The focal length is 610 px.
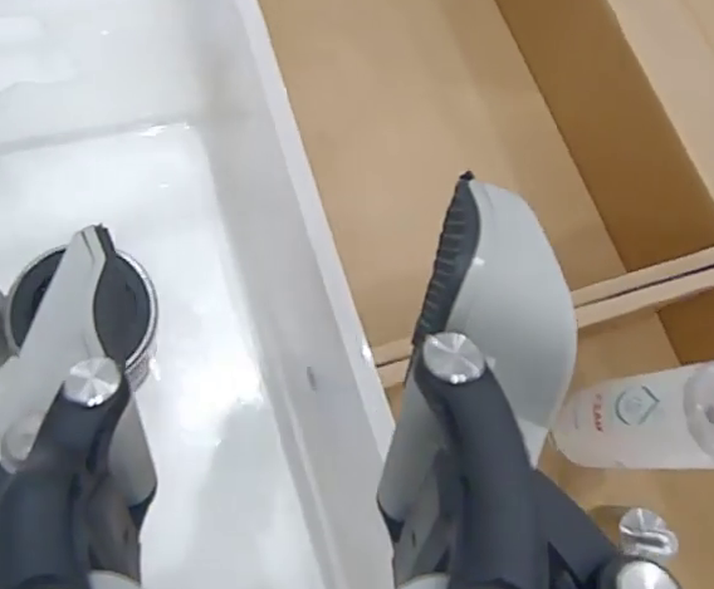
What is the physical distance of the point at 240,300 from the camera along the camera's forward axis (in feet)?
0.960

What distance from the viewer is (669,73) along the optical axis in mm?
347

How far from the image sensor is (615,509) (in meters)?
0.291

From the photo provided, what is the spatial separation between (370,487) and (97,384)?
0.465 feet

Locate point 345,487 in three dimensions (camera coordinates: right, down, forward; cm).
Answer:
(-0.7, 7.4, 23.9)

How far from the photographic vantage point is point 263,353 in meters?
0.288

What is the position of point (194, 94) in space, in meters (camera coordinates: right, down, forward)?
(-0.085, -0.101, 0.291)

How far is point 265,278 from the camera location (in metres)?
0.274

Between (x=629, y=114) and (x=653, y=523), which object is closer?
(x=653, y=523)

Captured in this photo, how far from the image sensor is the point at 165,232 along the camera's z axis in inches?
11.45

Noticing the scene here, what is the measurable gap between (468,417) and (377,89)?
295 mm

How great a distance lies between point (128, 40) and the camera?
0.778 feet

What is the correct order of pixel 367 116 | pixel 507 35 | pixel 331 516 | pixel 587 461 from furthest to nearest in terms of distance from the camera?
pixel 507 35, pixel 367 116, pixel 587 461, pixel 331 516

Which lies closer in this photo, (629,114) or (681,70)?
(629,114)

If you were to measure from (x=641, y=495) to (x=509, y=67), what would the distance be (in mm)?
257

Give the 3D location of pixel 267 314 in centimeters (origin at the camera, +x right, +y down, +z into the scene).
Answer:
(-4.6, 1.0, 28.6)

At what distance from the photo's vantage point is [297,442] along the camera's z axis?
280 mm

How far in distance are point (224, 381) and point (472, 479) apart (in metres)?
0.219

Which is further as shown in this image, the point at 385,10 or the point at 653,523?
the point at 385,10

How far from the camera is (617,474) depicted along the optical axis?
329 mm

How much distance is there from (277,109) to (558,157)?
0.217 m

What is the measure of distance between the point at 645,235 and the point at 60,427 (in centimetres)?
33.6

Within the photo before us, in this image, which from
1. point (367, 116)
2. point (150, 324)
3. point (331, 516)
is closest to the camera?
point (150, 324)
